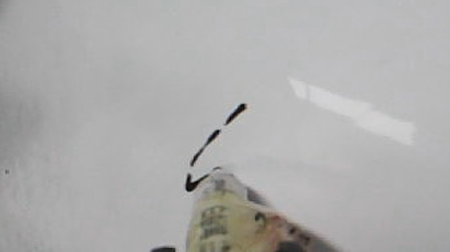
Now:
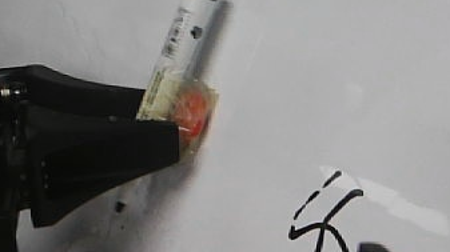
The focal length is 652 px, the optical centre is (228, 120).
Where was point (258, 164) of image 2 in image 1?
[152, 94]
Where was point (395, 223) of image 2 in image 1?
[313, 172]
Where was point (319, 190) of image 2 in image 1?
[221, 128]
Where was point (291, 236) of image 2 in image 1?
[190, 186]
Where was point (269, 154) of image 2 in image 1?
[164, 80]
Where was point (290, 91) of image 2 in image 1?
out of view
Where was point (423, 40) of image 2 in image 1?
out of view
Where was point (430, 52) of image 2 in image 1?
out of view
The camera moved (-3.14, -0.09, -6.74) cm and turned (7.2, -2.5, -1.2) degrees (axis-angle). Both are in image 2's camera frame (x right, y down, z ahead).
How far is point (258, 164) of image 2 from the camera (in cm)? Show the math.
Same point in image 1: (152, 94)
Lens distortion: small
With the camera's turn undone = (152, 94) rotated by (-7.2, 2.5, 1.2) degrees = (180, 175)
Parallax in x = 180 - 258 = -78 px
Pixels from centre = 180 - 228 = -48 px
Depth = (focal length * move right - pixels from centre * move ahead) / parallax = (652 * (-3.14) - (-48) * (-6.74)) / (-78) = (-2047.28 - 323.52) / (-78) = -2370.8 / (-78) = 30.4 cm
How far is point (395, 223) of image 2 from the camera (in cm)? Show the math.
Same point in image 1: (313, 172)
Lens distortion: small
With the camera's turn undone = (313, 172) rotated by (-7.2, 2.5, 1.2) degrees = (342, 259)
Parallax in x = 342 - 395 = -53 px
Pixels from centre = 342 - 228 = 114 px
Depth = (focal length * move right - pixels from centre * move ahead) / parallax = (652 * (-3.14) - 114 * (-6.74)) / (-53) = (-2047.28 - (-768.36)) / (-53) = -1278.92 / (-53) = 24.1 cm
